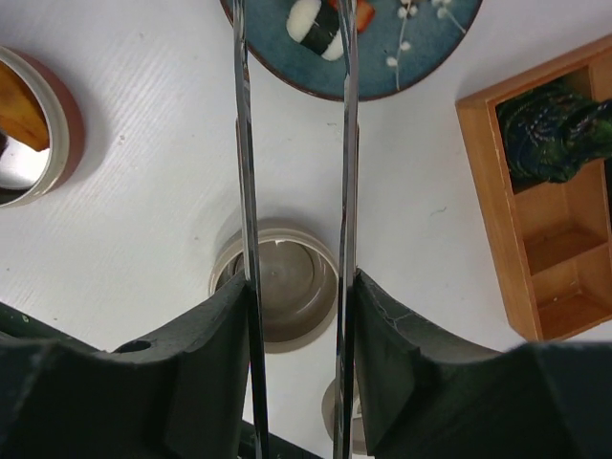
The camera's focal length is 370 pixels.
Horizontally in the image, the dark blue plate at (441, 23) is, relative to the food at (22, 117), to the right.
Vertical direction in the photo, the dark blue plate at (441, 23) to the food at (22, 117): down.
